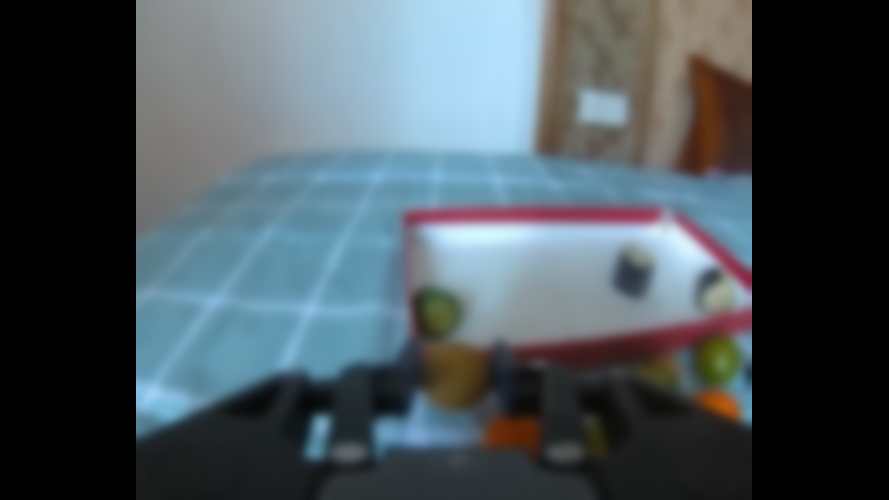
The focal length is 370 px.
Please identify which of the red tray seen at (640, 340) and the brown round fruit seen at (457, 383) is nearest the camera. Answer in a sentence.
The brown round fruit sits closer.

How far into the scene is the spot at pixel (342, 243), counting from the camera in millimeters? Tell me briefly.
Somewhere near 358 mm.

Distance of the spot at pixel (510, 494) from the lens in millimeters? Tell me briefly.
49 mm from the camera.

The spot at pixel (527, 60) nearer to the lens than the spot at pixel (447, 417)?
No.

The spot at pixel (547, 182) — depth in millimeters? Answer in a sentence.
It's about 546 mm away.

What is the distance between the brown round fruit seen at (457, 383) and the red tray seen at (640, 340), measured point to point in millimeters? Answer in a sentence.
It comes to 139 mm.

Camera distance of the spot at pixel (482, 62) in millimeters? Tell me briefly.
Around 847 mm.

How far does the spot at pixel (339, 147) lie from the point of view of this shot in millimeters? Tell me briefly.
861 mm, roughly.

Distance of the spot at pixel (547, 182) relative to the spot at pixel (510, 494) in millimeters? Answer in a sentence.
They're about 537 mm apart.

